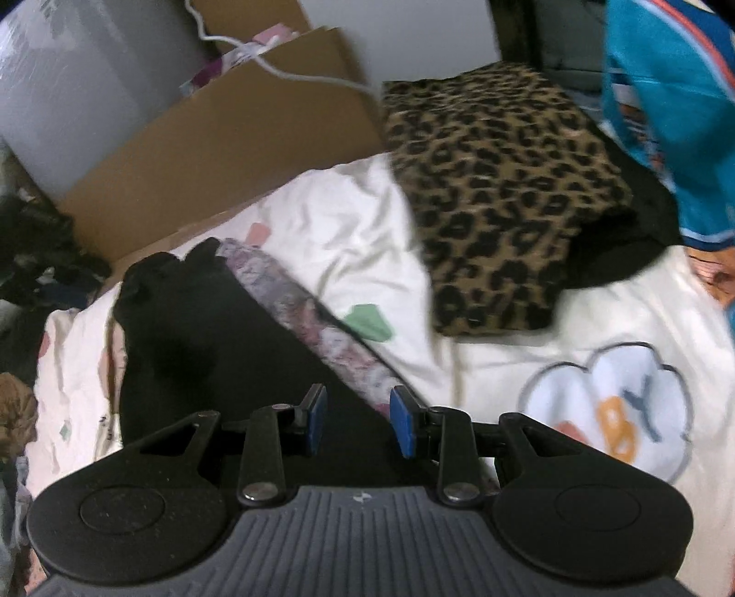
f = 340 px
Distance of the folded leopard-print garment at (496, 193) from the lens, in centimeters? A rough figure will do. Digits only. 24
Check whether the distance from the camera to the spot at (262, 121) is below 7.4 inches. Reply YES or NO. NO
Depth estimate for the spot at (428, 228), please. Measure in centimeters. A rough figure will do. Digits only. 26
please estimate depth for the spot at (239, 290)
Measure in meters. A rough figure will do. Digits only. 0.35
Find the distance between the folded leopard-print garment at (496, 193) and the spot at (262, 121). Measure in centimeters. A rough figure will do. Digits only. 36
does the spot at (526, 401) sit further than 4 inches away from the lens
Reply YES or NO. YES
